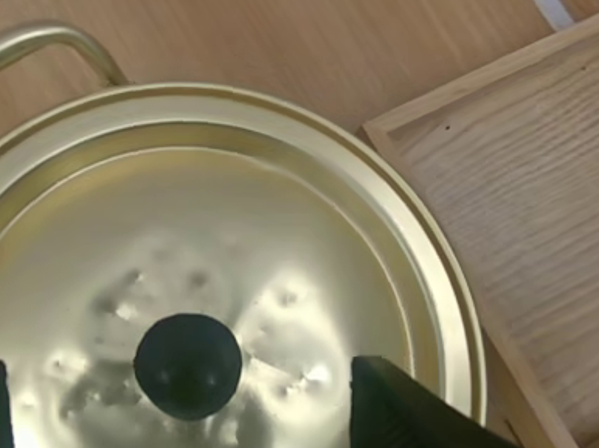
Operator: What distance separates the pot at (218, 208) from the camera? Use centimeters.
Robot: roughly 18.2 centimeters
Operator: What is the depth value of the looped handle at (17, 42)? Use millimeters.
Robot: roughly 169 millimeters
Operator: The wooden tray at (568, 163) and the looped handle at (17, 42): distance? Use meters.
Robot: roughly 0.229 meters
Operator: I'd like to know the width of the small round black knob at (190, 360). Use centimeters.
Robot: roughly 2.5 centimeters
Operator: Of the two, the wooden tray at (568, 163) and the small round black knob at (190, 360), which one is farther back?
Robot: the wooden tray
